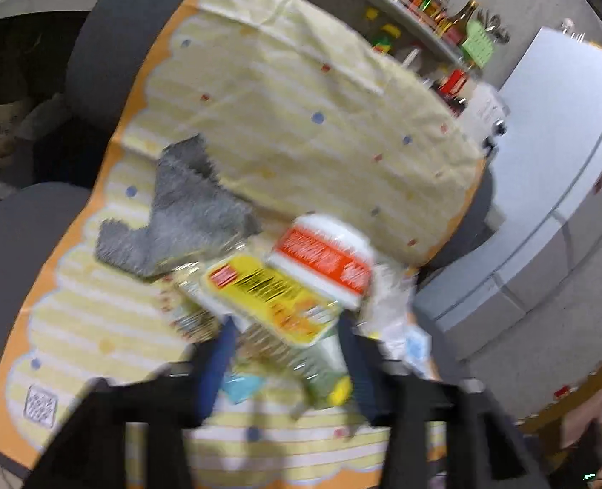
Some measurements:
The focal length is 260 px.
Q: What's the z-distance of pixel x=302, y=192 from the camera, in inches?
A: approximately 13.6 in
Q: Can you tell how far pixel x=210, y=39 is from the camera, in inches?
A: approximately 9.1 in
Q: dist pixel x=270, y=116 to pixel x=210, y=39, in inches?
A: approximately 5.2 in
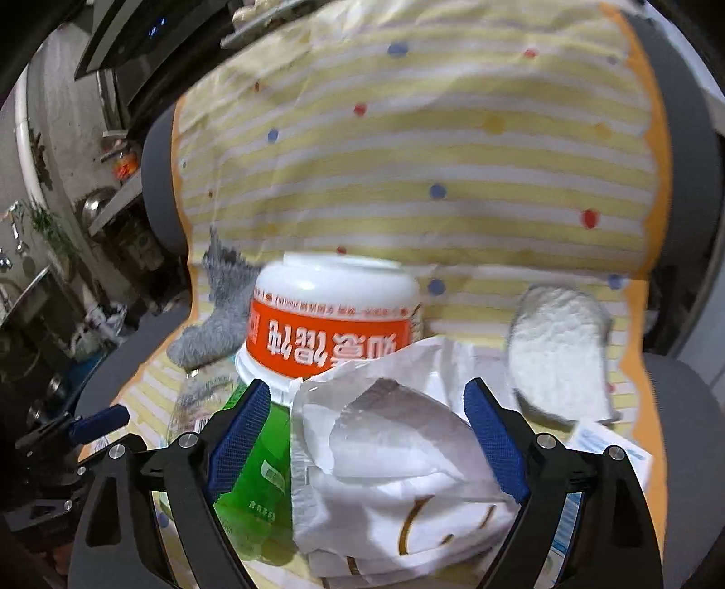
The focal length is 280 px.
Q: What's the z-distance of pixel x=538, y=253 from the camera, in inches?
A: approximately 7.2 in
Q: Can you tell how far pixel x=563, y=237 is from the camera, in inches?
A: approximately 6.6 in
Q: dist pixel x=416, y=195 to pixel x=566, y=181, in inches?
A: approximately 4.5 in
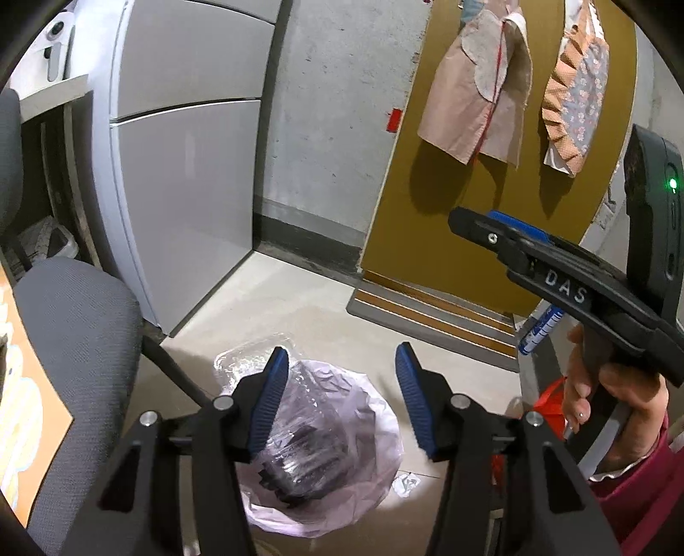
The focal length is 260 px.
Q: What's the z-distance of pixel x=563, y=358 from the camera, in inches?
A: approximately 27.7 in
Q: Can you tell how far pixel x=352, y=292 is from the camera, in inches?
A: approximately 38.3 in
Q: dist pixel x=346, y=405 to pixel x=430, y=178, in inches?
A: approximately 24.1 in
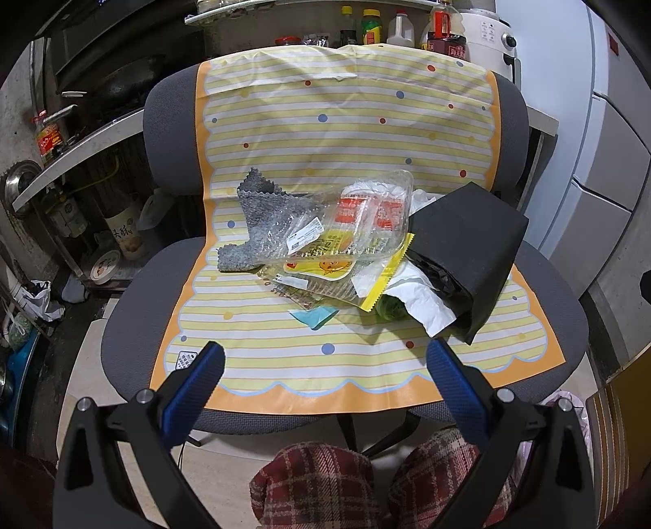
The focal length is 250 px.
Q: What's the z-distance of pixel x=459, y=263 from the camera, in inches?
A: approximately 9.1 in
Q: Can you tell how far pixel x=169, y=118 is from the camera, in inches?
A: approximately 13.4 in
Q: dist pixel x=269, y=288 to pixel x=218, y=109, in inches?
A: approximately 13.0 in
